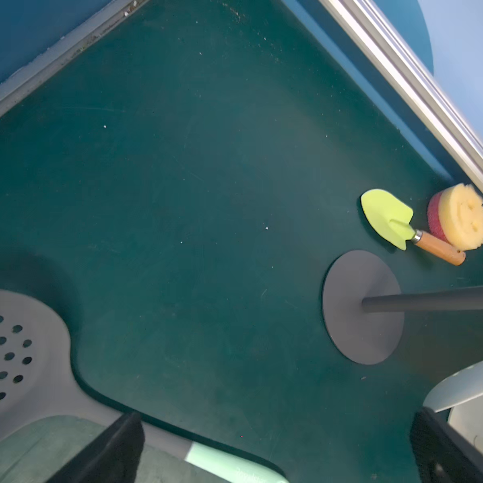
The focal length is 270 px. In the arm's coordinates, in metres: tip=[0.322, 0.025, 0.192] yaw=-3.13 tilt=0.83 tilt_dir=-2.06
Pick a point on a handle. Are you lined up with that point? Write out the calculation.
Handle: at (424, 240)
Going straight down, the gripper lands at: (187, 363)
Error right in the image ≈ 0.317 m
Error up in the image ≈ 0.146 m
Image right, in the arm's axes = (cos(yaw), sin(yaw)) = (cos(-3.13), sin(-3.13)) = (-1.000, -0.012)
Image up, in the arm's axes = (-sin(yaw), cos(yaw)) = (0.012, -1.000)
Move = error right × image right + error up × image up = 0.317 × (-1.000, -0.012) + 0.146 × (0.012, -1.000) = (-0.315, -0.150) m
Target = tip + move = (0.322, 0.025) + (-0.315, -0.150) = (0.007, -0.125) m
Length of the move = √((-0.315)² + (-0.150)²) = 0.349 m
Lined up (within 0.02 m)? 0.349 ≥ 0.02, so no
